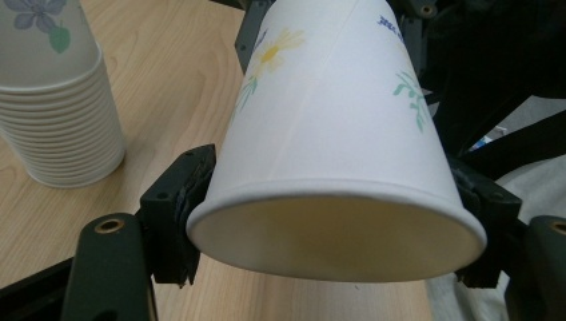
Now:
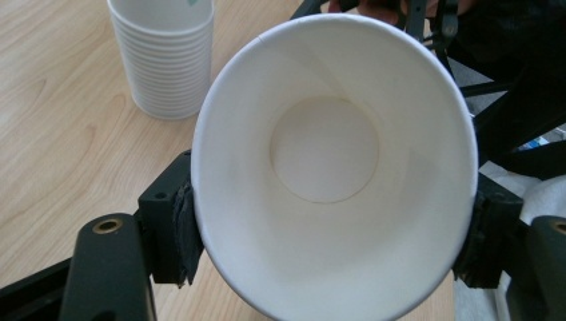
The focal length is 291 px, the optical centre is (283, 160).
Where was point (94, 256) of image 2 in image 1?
on the gripper
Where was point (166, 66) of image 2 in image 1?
[49, 126]
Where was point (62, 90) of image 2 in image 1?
out of view
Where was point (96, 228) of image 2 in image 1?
on the gripper
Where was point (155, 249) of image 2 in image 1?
on the gripper
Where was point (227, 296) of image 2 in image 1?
out of view
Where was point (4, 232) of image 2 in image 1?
out of view
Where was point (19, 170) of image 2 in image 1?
out of view
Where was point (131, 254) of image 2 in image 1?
on the gripper
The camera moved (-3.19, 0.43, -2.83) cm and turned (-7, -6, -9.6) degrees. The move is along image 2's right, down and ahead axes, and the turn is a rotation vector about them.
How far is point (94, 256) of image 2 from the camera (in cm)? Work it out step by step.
Same point in image 1: it moves with the camera, so can't triangulate
Depth by eye ≈ 5.7 cm
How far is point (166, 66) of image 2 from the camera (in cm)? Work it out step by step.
Same point in image 1: (49, 126)
Lens distortion: small
With the camera's turn undone = (49, 126) rotated by (7, 6, 9.6) degrees = (101, 58)
Disparity in x = 101 - 166 = -65 px
Pixels from centre = 101 - 283 = -182 px
Depth = (focal length × move right - pixels from centre × move ahead) / disparity = (291 × (-3.19) - (-182) × (-2.83)) / (-65) = (-928.29 - 515.06) / (-65) = -1443.35 / (-65) = 22.2 cm
